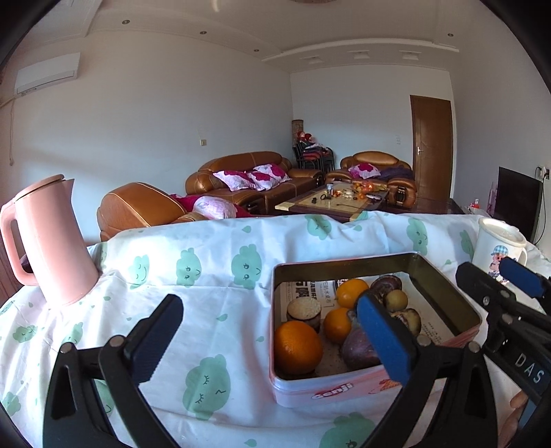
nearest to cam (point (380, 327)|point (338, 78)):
point (380, 327)
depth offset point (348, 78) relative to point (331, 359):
310cm
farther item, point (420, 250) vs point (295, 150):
point (295, 150)
